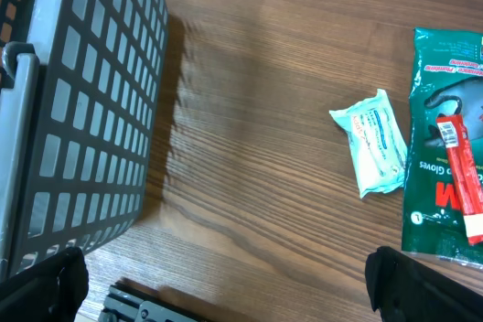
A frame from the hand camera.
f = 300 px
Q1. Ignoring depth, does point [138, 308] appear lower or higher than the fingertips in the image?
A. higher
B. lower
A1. B.

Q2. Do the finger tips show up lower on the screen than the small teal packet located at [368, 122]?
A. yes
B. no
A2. A.

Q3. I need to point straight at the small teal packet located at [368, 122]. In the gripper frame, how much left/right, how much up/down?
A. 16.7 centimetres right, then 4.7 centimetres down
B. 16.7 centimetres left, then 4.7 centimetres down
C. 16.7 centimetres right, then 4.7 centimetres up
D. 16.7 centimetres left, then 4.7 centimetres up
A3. A.

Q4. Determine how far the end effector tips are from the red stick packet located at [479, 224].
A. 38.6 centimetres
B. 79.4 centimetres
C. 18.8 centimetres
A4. A.

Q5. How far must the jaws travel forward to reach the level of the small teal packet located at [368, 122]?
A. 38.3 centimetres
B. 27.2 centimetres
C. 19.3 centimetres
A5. B.

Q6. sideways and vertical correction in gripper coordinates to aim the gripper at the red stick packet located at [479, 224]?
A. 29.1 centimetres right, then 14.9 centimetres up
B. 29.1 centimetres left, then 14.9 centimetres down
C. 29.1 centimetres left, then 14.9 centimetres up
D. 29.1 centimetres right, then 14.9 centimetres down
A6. D.

